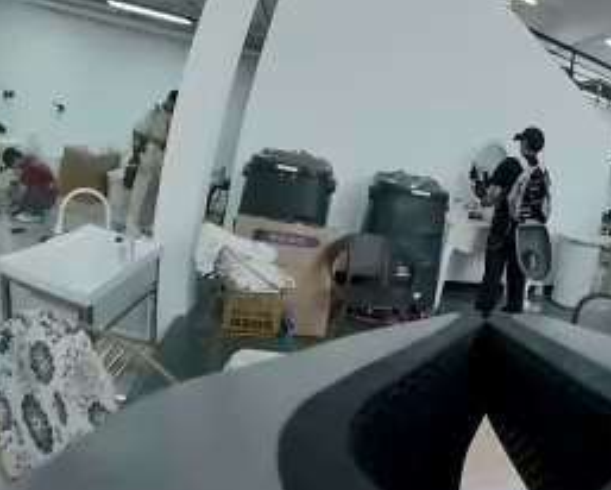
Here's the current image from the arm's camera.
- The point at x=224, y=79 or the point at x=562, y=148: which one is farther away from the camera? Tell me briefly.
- The point at x=562, y=148, I'd say.
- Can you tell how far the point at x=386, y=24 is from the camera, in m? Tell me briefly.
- Approximately 2.66 metres.
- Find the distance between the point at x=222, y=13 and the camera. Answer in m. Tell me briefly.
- 1.89 metres from the camera.
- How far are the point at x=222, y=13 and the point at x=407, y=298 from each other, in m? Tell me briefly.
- 1.97 metres
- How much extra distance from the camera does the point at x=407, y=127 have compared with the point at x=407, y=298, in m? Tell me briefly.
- Roughly 0.72 metres farther from the camera.
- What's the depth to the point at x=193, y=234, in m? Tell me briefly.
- Approximately 2.22 metres.
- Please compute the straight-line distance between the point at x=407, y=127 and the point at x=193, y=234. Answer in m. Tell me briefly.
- roughly 1.84 metres
